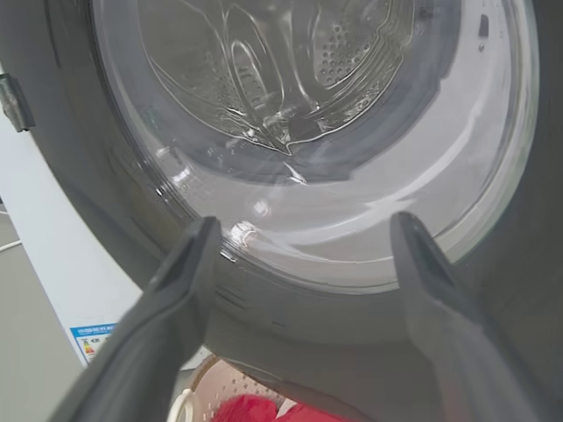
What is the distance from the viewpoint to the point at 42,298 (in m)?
0.83

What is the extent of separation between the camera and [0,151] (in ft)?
1.38

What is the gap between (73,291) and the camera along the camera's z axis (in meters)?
0.53

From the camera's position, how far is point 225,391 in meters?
0.53

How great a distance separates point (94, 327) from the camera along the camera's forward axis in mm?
563

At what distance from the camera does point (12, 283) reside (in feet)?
2.86

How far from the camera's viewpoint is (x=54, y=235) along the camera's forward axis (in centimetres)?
48.2

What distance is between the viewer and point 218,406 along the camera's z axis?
0.52m

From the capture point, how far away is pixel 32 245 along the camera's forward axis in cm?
48.7
